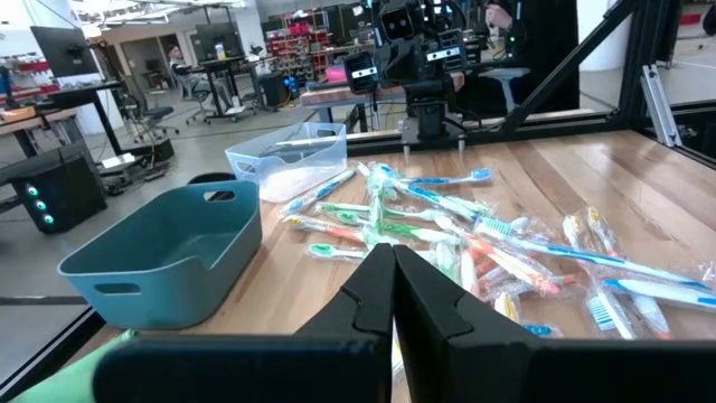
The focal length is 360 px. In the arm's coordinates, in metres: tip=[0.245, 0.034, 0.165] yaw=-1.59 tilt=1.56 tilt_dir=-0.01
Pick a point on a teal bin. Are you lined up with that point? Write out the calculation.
Teal bin: pixel (154, 272)
Spot straight below the gripper: below the image
Offset right in the image ≈ -0.201 m
Offset up in the image ≈ 0.171 m
Image right, in the arm's axes = (cos(yaw), sin(yaw)) = (cos(-1.59), sin(-1.59)) = (-0.019, -1.000)
Image up, in the arm's axes = (-sin(yaw), cos(yaw)) = (1.000, -0.019)
Move = offset right × image right + offset up × image up = -0.201 × (-0.019, -1.000) + 0.171 × (1.000, -0.019) = (0.175, 0.198) m
Target = tip + move = (0.245, 0.034) + (0.175, 0.198) = (0.420, 0.232) m
Length of the move = √(0.175² + 0.198²) = 0.264 m
Lined up (within 0.02 m)? 0.264 ≥ 0.02, so no
